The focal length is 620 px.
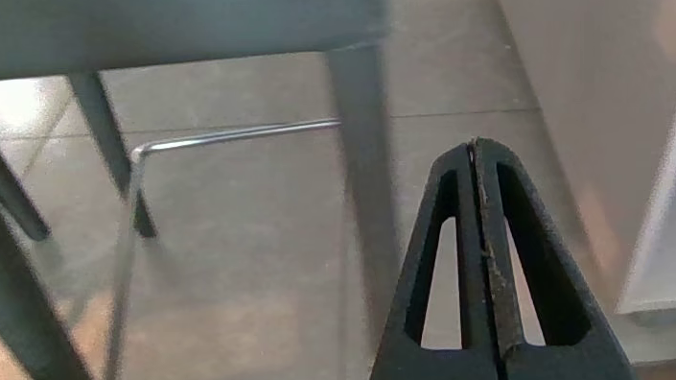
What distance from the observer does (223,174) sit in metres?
1.24

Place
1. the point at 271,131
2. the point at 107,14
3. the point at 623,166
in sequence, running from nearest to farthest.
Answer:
1. the point at 107,14
2. the point at 623,166
3. the point at 271,131

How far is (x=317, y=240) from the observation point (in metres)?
1.06

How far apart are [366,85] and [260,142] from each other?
856 millimetres

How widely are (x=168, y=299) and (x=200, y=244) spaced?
0.12 meters

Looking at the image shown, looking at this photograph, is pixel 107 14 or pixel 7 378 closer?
pixel 107 14

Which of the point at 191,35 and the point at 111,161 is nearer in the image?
the point at 191,35

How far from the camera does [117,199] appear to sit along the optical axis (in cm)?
121.3

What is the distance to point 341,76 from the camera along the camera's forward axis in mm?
458

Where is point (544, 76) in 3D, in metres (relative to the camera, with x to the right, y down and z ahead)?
(0.368, -0.202, 1.043)

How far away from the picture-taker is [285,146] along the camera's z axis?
1276 millimetres

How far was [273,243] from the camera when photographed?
1.07 metres

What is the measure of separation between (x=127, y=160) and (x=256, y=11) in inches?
25.18

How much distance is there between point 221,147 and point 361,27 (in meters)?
0.92

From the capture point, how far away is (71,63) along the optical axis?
43.0 cm

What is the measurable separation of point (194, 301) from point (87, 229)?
0.946 feet

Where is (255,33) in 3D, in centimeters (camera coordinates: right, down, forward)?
(-5.2, -10.4, 41.9)

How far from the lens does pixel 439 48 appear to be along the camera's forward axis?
152.0 centimetres

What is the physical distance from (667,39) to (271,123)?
0.93 m

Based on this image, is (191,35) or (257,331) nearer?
(191,35)

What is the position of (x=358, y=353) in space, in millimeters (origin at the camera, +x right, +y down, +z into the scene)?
(33, 234, 885)

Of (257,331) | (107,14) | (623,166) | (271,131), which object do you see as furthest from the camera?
(271,131)

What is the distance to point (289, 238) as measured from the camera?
1.08m
